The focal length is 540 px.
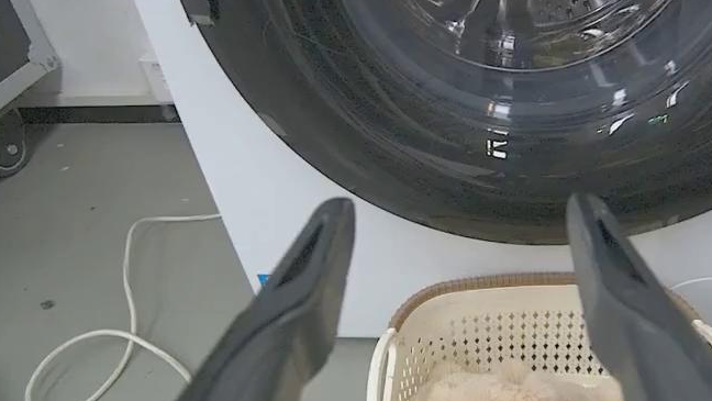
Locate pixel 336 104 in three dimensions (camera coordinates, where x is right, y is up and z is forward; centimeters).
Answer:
(-1.4, 7.2, 41.9)

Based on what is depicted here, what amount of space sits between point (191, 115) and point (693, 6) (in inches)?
16.48

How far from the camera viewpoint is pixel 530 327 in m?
0.55

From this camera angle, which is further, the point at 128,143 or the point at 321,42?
the point at 128,143

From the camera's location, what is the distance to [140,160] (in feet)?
3.75

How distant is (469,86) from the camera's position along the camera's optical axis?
45.0 centimetres

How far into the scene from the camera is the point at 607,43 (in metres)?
0.40

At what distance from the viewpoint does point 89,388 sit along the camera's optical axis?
2.426 ft

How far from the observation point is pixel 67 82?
4.091 feet

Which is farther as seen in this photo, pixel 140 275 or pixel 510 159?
pixel 140 275

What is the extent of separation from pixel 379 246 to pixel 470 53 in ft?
0.70

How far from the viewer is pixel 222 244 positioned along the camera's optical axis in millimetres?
896

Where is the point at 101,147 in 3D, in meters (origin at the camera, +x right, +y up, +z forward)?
(-0.507, 0.108, 1.213)

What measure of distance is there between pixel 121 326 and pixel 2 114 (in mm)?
593

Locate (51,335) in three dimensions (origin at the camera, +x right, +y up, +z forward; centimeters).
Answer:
(-40.7, -18.3, 82.7)

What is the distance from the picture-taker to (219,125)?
49.5 centimetres

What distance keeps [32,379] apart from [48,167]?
0.56 meters

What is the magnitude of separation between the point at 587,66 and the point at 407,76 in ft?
0.49

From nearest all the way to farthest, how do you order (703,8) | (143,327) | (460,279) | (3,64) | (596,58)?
(703,8)
(596,58)
(460,279)
(143,327)
(3,64)

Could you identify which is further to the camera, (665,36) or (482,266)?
(482,266)

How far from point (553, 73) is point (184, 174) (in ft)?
2.63

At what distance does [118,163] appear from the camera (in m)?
1.15

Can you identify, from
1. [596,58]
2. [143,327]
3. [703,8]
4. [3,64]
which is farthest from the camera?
[3,64]
